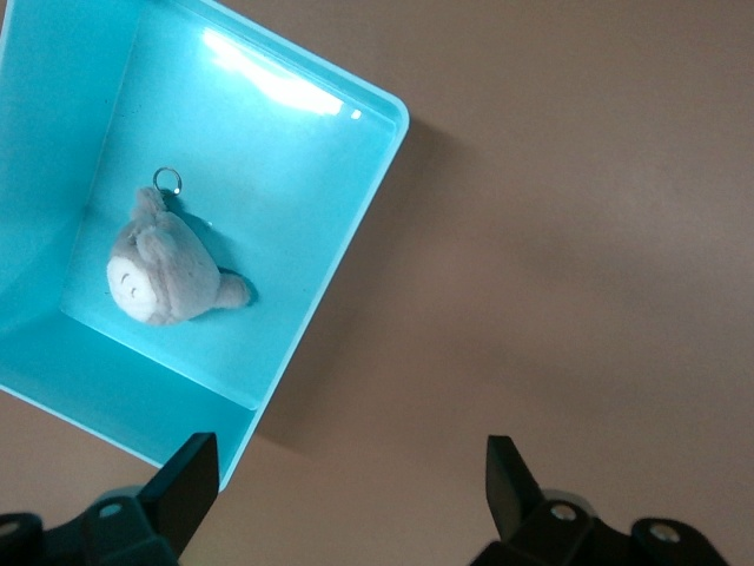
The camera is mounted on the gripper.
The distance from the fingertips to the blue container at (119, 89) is 36.7 cm.
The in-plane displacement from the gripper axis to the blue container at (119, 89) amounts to 20.4 cm left and 20.6 cm up.
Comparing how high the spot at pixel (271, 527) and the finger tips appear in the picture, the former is lower.
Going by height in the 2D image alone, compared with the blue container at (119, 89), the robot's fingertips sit lower.
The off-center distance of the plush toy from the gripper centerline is 15.0 cm left.
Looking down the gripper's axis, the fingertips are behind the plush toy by 18.0 cm.
